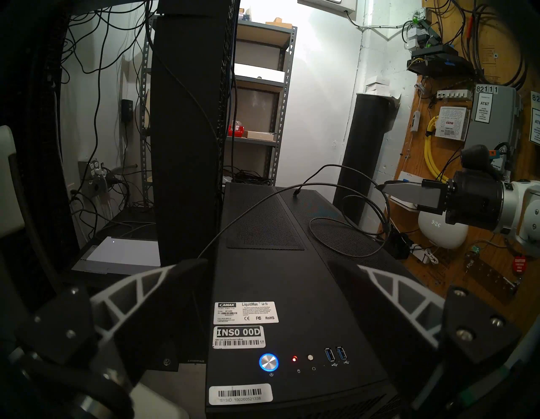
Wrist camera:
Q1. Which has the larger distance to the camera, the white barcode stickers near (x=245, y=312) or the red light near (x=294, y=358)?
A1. The white barcode stickers

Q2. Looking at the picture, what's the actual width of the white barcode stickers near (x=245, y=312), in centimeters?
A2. 2.6 cm

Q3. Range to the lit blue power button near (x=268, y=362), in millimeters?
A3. 172 mm

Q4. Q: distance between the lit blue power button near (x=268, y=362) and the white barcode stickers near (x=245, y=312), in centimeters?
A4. 6.1 cm

